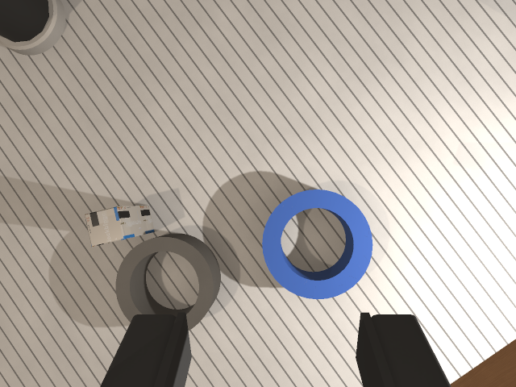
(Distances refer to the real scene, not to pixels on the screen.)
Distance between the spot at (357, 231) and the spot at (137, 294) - 25.2 centimetres
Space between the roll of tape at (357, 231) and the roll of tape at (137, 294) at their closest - 5.9 centimetres
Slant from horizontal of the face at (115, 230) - 0 degrees
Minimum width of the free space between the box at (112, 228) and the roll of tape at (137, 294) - 0.7 centimetres
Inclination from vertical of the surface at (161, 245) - 90 degrees
